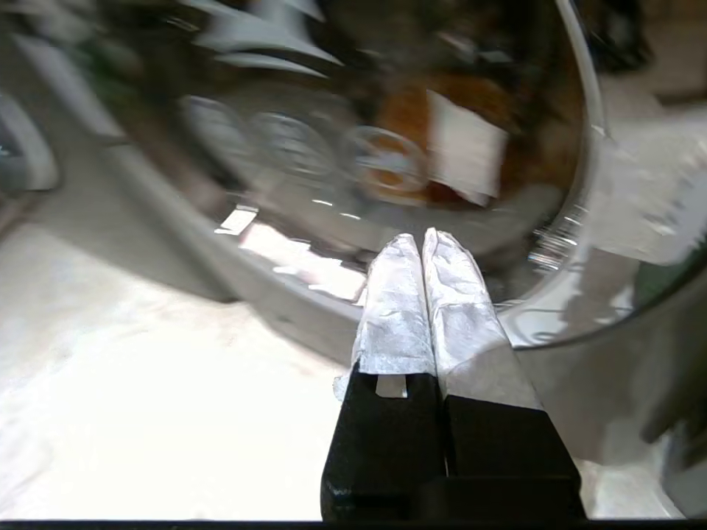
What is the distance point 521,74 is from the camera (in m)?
0.229

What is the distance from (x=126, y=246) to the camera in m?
0.962

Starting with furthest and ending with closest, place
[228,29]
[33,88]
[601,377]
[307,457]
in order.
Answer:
[307,457]
[33,88]
[601,377]
[228,29]

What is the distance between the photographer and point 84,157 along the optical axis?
67.2cm

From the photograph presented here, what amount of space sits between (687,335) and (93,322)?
3.857ft

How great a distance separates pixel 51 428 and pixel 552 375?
1002 millimetres

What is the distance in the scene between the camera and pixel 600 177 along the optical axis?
24.8cm

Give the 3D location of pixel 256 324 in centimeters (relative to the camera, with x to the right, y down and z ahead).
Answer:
(-20.2, 12.7, 101.4)

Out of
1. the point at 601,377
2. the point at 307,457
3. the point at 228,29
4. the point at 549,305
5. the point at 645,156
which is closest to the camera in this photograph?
the point at 645,156

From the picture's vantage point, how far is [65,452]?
0.960 metres

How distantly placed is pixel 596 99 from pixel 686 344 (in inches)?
9.82

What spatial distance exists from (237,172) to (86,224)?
0.641 meters

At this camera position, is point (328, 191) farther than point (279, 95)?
Yes

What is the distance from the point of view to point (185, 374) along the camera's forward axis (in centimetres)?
98.9

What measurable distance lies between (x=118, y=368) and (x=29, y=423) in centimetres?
20.5

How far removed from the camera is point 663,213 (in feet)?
0.804

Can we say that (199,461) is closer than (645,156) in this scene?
No

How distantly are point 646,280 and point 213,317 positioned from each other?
912mm

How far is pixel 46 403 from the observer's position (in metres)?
1.042

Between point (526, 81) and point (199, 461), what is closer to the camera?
point (526, 81)

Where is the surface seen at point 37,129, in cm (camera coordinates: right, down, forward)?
(-41.7, -17.9, 64.9)

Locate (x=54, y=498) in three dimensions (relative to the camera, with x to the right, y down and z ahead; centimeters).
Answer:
(-55.7, 43.6, 91.1)

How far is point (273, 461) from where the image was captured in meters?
0.835
